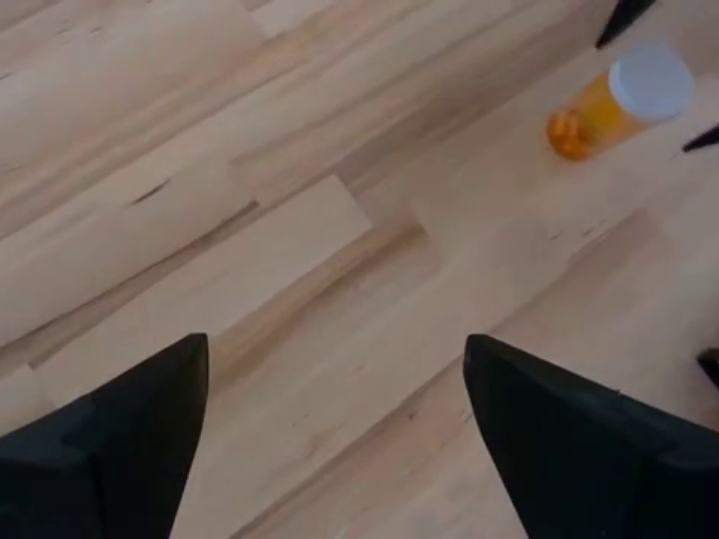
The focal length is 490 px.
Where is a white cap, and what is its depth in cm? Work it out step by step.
Pixel: (650, 77)
Endpoints: (634, 49), (669, 118)
Size in pixels = sqrt((669 - 634)**2 + (118 - 49)**2) = 77 px
True size ~ 4.2 cm
Depth = focal length * true size / size in pixels = 490 * 4.2 / 77 = 26.7 cm
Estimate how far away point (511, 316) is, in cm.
30.1
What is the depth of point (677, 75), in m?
0.26
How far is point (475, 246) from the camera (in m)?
0.31
